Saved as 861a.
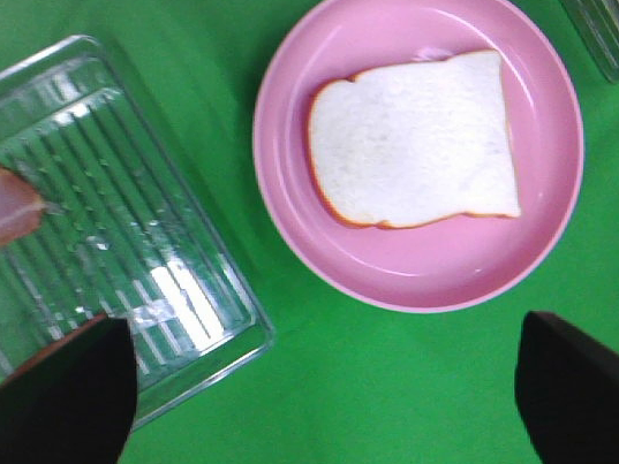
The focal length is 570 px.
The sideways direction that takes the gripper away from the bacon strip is right.
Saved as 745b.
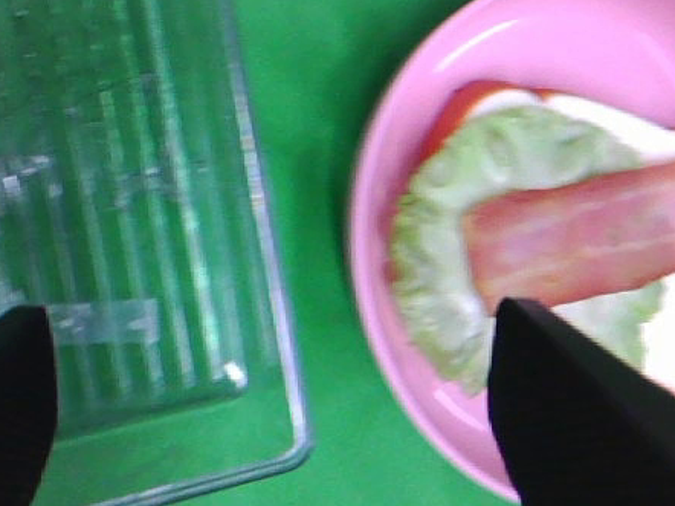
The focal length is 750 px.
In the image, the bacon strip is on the right.
